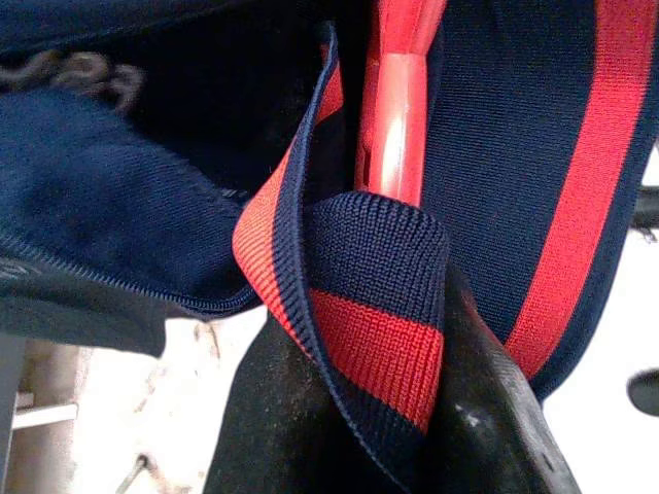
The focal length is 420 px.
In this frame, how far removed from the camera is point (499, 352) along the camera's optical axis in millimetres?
63

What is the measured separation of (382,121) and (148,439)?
1083 mm

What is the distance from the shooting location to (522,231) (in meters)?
0.110

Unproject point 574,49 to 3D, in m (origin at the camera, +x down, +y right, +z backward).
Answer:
(-0.052, 0.064, -0.110)

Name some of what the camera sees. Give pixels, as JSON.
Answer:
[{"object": "red hanger", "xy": [396, 124]}]

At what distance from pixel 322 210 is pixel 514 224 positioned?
0.066 metres

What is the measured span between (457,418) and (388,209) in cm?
3.1

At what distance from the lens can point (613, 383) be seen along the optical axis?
0.628 meters

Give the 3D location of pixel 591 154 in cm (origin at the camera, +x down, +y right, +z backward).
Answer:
(-2.4, 6.9, -11.0)

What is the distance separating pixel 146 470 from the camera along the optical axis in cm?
94.0

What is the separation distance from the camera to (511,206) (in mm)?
110

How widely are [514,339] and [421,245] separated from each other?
58 millimetres

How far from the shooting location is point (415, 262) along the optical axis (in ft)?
0.200

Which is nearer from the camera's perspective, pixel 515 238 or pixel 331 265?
pixel 331 265

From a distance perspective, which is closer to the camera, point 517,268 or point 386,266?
point 386,266

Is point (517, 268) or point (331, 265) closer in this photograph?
point (331, 265)

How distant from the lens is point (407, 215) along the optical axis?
6.3 cm

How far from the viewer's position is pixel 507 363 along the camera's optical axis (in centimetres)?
6.1
